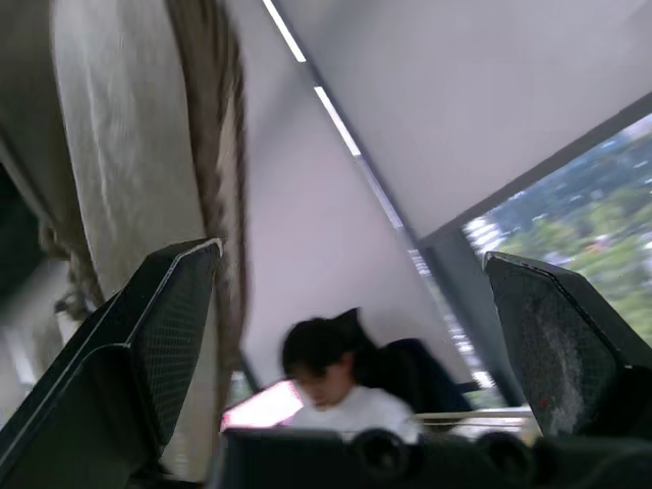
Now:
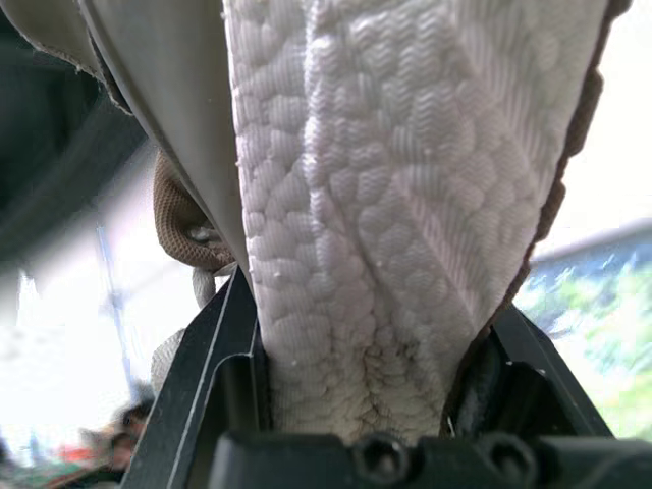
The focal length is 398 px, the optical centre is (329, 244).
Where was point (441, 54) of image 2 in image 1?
out of view
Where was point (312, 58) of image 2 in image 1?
out of view
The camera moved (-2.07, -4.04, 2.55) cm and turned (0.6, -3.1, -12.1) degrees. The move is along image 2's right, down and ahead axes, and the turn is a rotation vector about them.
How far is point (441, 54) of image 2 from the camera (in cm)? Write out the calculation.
Match in image 1: out of view, so can't triangulate
Depth ~ 6.2 cm
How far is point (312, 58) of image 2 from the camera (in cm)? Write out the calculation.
Match in image 1: out of view, so can't triangulate
Depth ~ 6.5 cm
